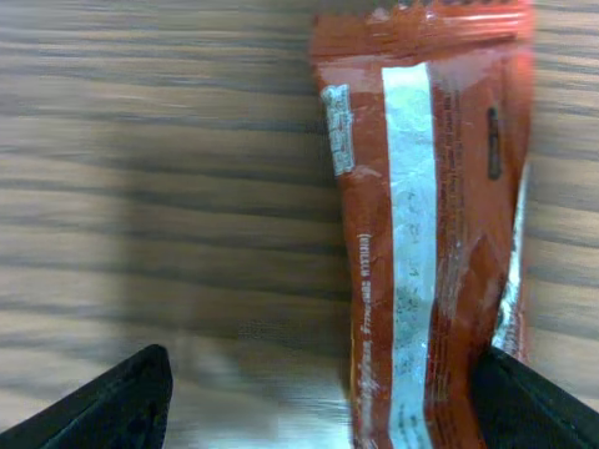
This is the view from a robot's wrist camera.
Prompt: how about the orange packet @ (431,237), up or down from the gripper axis in the gripper cam? Return JSON.
Response: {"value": "up"}

Prompt: Relative to the TCP, is the orange packet @ (431,237) off to the right? Return JSON.
Response: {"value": true}

